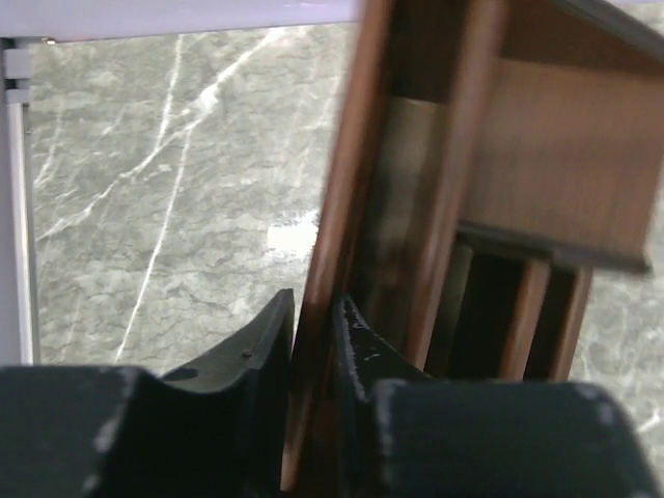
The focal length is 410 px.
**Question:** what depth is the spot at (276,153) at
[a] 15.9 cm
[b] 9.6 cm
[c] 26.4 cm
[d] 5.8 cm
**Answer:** c

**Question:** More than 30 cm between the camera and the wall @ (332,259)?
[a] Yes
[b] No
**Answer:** b

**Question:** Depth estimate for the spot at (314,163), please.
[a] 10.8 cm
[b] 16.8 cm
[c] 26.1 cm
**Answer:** c

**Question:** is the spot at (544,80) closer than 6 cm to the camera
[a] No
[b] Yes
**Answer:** a

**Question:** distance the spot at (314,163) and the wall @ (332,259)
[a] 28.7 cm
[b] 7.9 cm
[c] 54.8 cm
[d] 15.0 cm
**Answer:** d

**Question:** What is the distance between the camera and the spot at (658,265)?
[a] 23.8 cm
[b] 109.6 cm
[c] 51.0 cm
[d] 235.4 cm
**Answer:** a

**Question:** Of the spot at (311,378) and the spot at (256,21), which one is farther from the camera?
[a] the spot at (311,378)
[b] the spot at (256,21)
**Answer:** b

